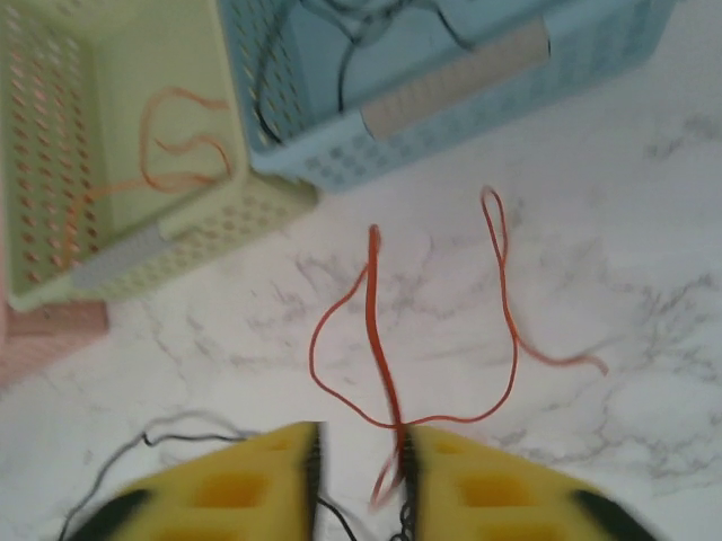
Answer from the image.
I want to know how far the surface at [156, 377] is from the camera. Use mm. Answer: 339 mm
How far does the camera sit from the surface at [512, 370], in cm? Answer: 23 cm
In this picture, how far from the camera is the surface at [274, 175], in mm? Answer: 240 mm
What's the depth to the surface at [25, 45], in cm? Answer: 36 cm
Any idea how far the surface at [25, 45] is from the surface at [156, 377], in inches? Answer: 12 in
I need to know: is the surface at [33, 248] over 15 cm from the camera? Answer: yes
